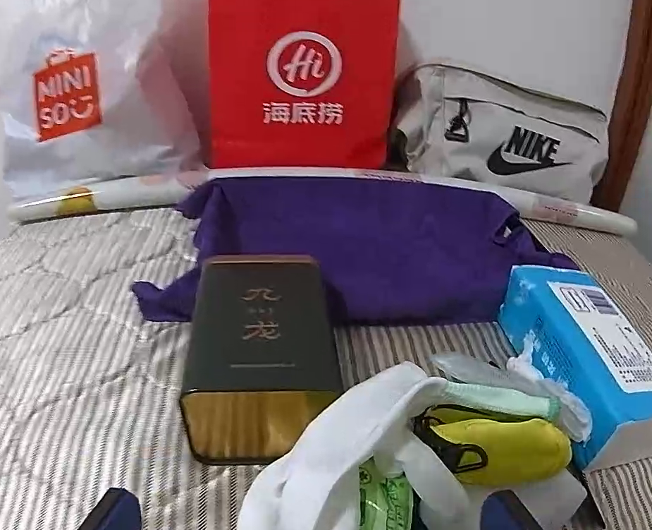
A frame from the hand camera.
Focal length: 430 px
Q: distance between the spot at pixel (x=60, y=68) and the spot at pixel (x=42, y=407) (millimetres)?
373 mm
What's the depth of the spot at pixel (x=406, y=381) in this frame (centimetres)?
18.8 cm
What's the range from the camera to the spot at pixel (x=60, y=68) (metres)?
0.386 m
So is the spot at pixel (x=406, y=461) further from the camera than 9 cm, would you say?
Yep
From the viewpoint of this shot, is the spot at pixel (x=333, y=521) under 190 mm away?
Yep
